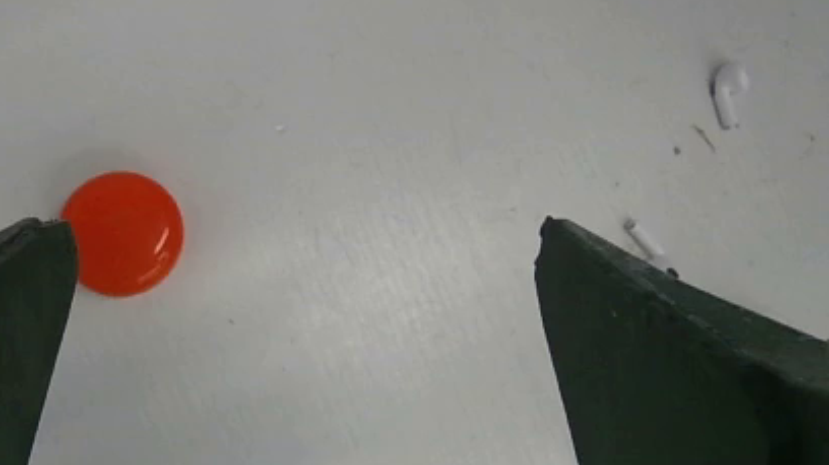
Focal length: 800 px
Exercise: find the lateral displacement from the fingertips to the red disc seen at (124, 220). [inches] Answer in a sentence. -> Laterally, the red disc seen at (124, 220) lies away from the gripper tips by 2.7 inches left.
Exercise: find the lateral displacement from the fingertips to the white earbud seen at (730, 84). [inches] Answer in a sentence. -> Laterally, the white earbud seen at (730, 84) lies away from the gripper tips by 8.0 inches right.
